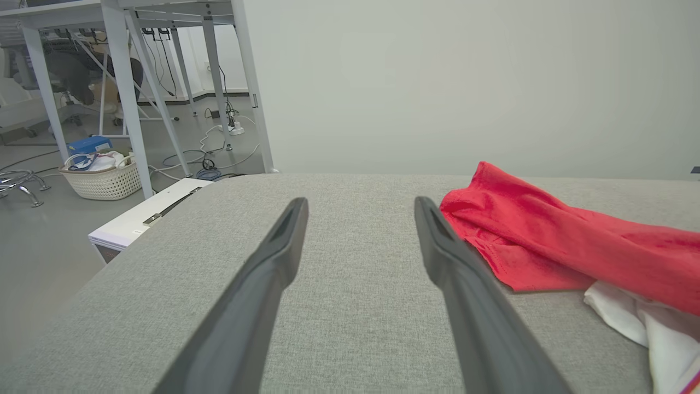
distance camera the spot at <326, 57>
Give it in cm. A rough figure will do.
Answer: 61 cm
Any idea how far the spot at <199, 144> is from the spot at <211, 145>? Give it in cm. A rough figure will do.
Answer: 9 cm
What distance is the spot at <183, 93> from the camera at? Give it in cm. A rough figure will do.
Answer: 257 cm
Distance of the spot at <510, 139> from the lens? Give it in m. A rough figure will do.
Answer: 0.66 m
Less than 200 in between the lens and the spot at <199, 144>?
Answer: yes
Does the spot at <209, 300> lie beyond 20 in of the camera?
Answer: no
